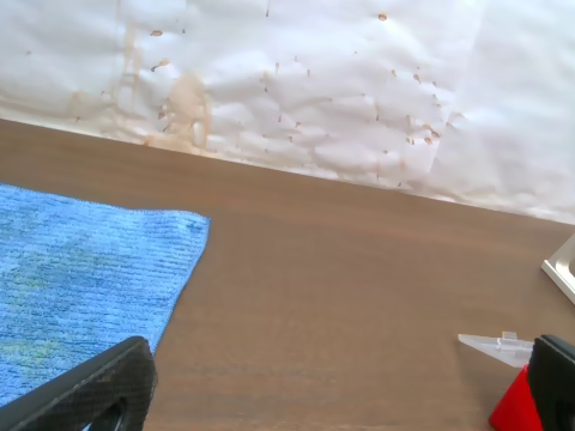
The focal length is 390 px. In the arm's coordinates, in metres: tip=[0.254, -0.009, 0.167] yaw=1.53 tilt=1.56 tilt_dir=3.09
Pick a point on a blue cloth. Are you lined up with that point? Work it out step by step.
Blue cloth: at (74, 267)
Spot straight below the gripper: below the image
Error right in the image ≈ -0.195 m
Error up in the image ≈ 0.188 m
Image right, in the arm's axes = (cos(yaw), sin(yaw)) = (cos(1.53), sin(1.53)) = (0.041, 0.999)
Image up, in the arm's axes = (-sin(yaw), cos(yaw)) = (-0.999, 0.041)
Move = error right × image right + error up × image up = -0.195 × (0.041, 0.999) + 0.188 × (-0.999, 0.041) = (-0.196, -0.187) m
Target = tip + move = (0.254, -0.009) + (-0.196, -0.187) = (0.058, -0.196) m
Distance to move = √((-0.196)² + (-0.187)²) = 0.271 m
Lined up (within 0.02 m)? 0.271 ≥ 0.02, so no
